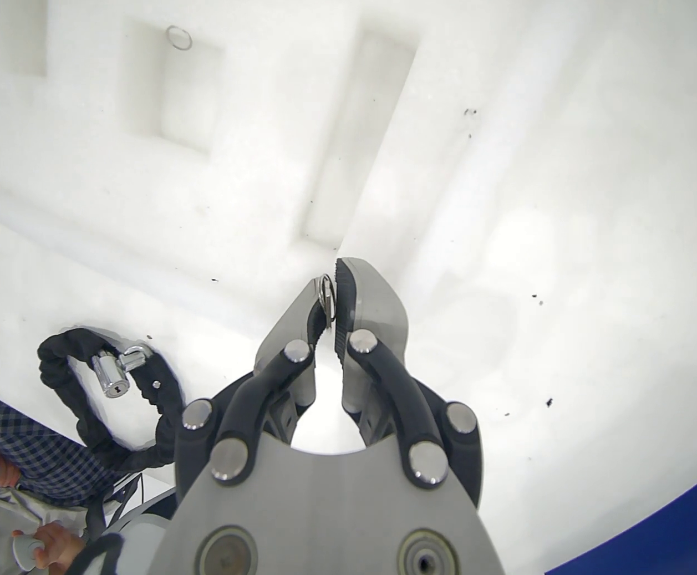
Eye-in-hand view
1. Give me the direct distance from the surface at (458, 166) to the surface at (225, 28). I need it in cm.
10.8 centimetres
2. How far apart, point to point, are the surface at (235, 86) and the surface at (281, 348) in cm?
10.9 centimetres
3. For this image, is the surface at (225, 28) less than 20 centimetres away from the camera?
yes
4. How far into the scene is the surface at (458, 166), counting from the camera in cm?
10.2 centimetres
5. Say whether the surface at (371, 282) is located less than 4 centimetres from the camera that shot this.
no
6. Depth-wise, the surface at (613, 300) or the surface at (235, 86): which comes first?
the surface at (235, 86)
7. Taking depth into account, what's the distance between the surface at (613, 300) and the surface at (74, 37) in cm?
31.8 centimetres
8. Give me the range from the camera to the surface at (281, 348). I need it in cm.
9.0 centimetres
